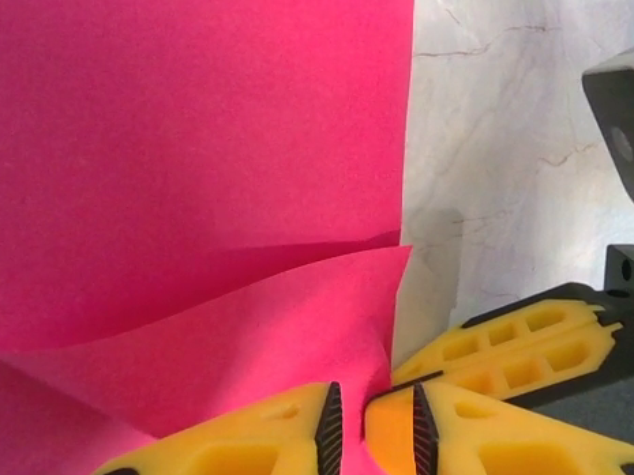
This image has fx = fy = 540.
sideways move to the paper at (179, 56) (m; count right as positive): -0.033
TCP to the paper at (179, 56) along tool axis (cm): 2.2
